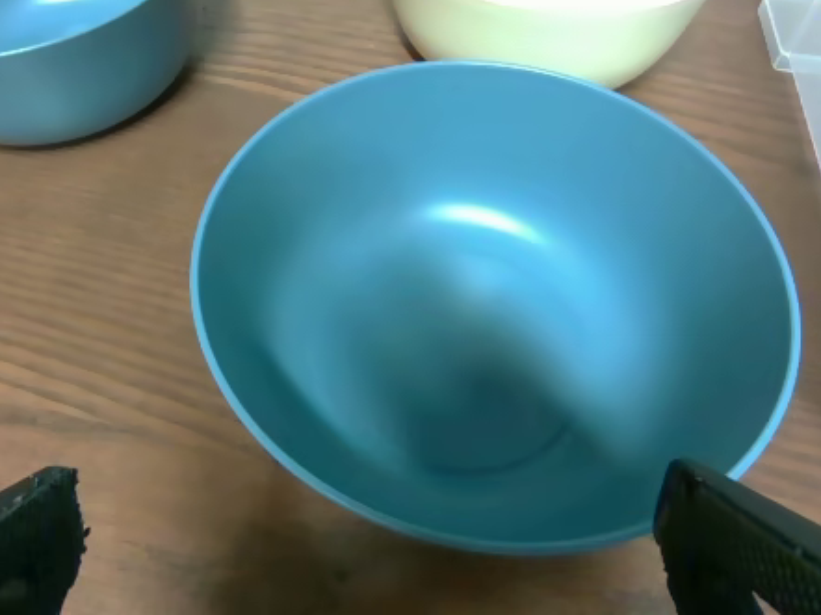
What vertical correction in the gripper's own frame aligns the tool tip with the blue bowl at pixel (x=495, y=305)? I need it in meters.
down 0.037 metres
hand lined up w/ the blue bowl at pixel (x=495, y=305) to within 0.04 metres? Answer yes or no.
no
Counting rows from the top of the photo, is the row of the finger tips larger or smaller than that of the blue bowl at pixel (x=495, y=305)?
larger
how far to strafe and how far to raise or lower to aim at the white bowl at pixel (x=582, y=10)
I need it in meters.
right 0.090 metres / up 0.064 metres
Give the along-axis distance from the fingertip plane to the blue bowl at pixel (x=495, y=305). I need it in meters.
0.131 metres
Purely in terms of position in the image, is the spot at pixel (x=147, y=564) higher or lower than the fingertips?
lower
